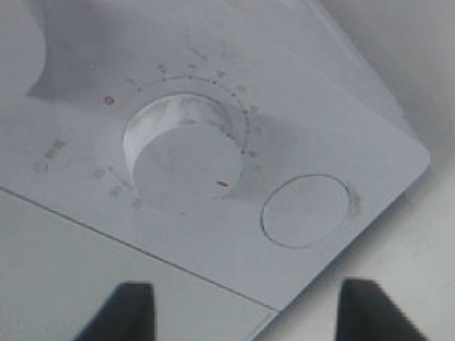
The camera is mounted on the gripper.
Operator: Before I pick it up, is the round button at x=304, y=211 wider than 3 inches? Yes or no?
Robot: no
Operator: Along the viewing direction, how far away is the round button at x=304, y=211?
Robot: I'd say 285 millimetres.
